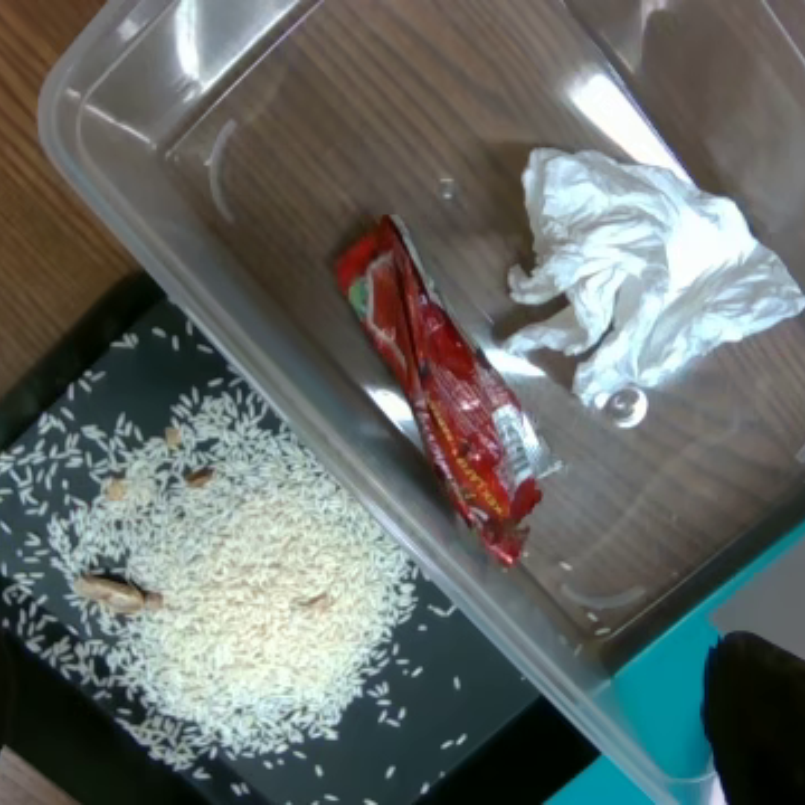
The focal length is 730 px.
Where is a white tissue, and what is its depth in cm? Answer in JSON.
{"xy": [676, 287], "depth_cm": 25.8}
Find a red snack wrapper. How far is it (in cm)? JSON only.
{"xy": [486, 450], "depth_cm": 28.3}
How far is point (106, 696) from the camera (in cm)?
32.4
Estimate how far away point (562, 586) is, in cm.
32.9
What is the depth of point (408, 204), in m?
0.290
